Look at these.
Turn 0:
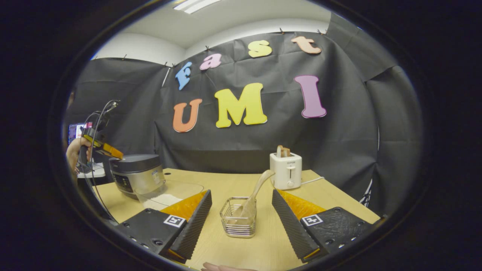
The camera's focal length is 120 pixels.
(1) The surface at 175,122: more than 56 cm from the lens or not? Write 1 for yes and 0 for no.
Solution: 1
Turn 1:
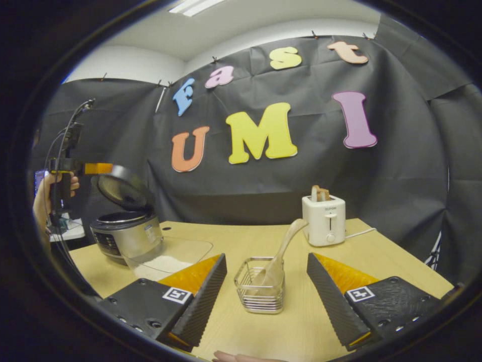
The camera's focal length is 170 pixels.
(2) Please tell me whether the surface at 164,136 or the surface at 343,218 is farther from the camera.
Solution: the surface at 164,136
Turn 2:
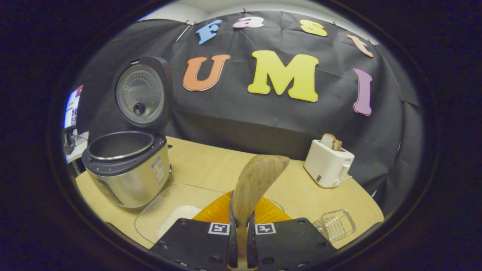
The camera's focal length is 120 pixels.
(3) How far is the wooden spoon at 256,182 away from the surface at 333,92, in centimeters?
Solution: about 66.1 cm
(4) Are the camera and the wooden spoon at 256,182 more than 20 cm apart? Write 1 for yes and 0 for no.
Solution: 0
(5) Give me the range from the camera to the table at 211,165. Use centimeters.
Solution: about 46.2 cm
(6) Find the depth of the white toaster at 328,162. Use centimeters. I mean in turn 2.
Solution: about 36.0 cm
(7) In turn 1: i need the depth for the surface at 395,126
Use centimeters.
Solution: about 44.2 cm
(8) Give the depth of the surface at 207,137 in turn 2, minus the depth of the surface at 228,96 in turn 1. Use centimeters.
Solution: -14.1 cm
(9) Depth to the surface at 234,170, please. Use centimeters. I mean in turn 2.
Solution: about 44.5 cm
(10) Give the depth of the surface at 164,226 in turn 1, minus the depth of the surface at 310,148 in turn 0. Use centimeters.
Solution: 27.0 cm
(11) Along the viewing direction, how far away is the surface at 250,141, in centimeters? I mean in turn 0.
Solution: about 76.2 cm
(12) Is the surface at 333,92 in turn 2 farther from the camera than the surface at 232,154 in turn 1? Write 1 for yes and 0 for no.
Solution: 0
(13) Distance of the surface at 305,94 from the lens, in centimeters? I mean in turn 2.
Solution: about 49.5 cm
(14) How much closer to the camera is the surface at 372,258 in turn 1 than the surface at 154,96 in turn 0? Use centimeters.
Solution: 81.9 cm
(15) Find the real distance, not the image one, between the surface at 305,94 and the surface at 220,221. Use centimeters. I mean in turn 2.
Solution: about 64.0 cm
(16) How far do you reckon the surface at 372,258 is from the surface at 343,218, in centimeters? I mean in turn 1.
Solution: about 17.1 cm
